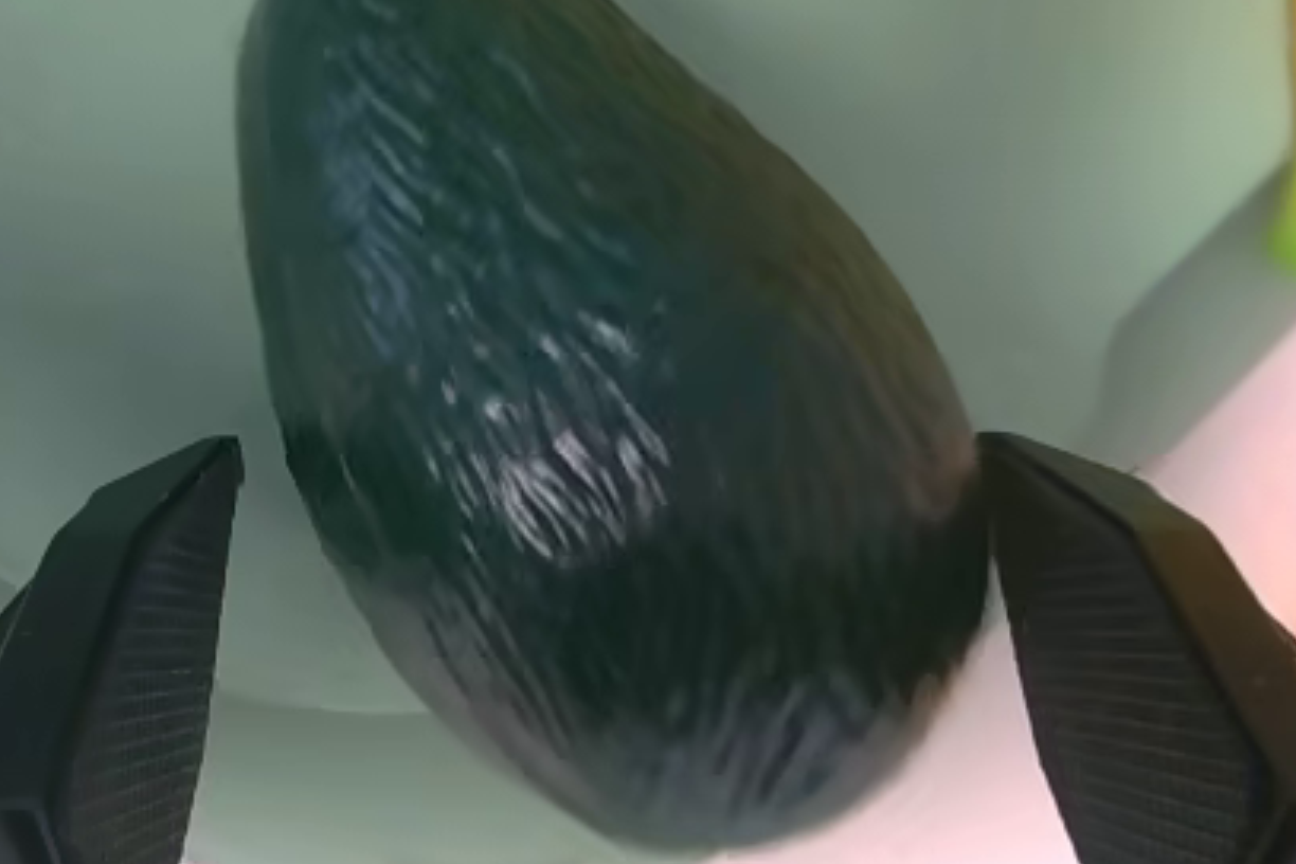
what length is the avocado
Measure in cm. Answer in JSON.
=> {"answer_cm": 8.2}
Please work out how wide the avocado is. Measure in cm. Answer in JSON.
=> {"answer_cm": 5.4}
Need depth of the avocado from the camera. Measure in cm. Answer in JSON.
=> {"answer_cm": 9.5}
